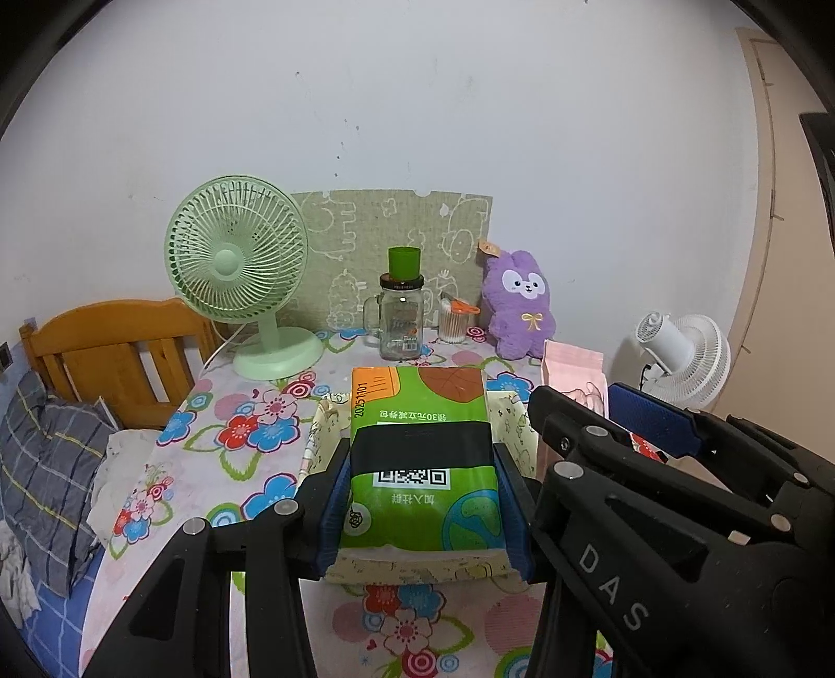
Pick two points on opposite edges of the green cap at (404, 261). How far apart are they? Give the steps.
True size ≈ 5.4 cm
Edges: (404, 246), (404, 280)
Size in pixels = 280 − 246 = 34 px
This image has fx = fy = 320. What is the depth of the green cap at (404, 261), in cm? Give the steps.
Depth = focal length × true size / size in pixels = 320 × 5.4 / 34 = 50.8 cm
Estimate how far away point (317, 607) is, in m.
0.202
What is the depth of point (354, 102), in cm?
43.4
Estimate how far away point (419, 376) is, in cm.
12.2
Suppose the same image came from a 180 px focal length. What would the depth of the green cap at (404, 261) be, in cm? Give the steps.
Depth = focal length × true size / size in pixels = 180 × 5.4 / 34 = 28.6 cm
